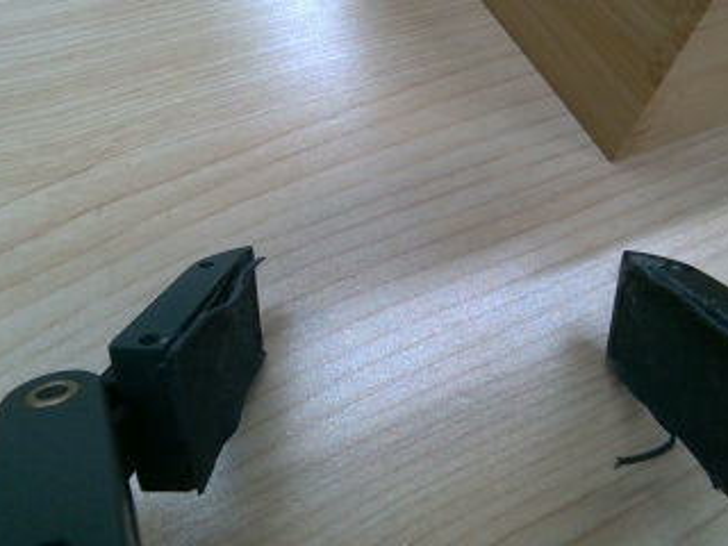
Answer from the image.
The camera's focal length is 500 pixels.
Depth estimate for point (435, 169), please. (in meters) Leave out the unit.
0.128
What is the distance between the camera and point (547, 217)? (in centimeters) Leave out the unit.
12.0
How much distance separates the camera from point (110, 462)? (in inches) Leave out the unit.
2.0
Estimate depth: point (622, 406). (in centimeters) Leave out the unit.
9.9
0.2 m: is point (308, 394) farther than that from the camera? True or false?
False
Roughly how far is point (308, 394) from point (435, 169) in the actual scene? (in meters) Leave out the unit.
0.065
